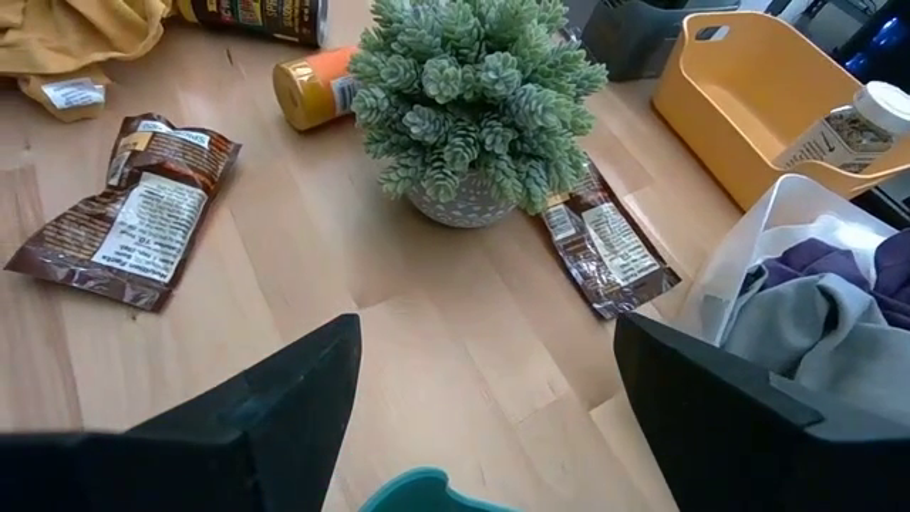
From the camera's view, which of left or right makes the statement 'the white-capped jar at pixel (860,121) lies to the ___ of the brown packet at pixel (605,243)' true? right
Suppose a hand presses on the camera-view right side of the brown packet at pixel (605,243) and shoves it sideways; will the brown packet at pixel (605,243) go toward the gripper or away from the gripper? toward the gripper
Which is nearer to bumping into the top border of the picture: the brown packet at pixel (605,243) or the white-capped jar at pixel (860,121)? the white-capped jar
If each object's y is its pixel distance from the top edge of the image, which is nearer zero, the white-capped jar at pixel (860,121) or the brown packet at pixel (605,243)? the white-capped jar
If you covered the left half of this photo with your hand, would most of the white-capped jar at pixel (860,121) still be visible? yes
